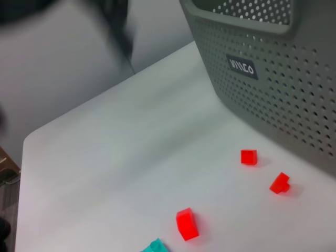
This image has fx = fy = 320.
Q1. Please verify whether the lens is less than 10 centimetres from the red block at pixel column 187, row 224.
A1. No

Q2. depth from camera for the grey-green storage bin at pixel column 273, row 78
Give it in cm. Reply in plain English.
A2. The grey-green storage bin at pixel column 273, row 78 is at a depth of 29.6 centimetres.

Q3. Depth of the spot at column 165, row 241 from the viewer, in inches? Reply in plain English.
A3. The spot at column 165, row 241 sits 13.1 inches from the camera.

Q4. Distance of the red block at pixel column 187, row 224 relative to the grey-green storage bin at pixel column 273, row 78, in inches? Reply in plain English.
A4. distance from the grey-green storage bin at pixel column 273, row 78 to the red block at pixel column 187, row 224 is roughly 6.4 inches

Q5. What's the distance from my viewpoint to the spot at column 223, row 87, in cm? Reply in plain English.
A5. From where the picture was taken, the spot at column 223, row 87 is about 43.6 centimetres away.

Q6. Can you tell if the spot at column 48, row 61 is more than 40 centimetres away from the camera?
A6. Yes

